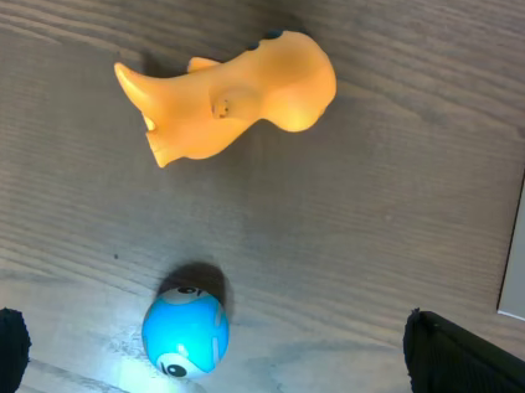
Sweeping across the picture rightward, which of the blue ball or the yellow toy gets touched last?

the yellow toy

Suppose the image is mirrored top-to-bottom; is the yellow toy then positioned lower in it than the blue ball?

yes

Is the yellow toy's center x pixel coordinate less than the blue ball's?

no

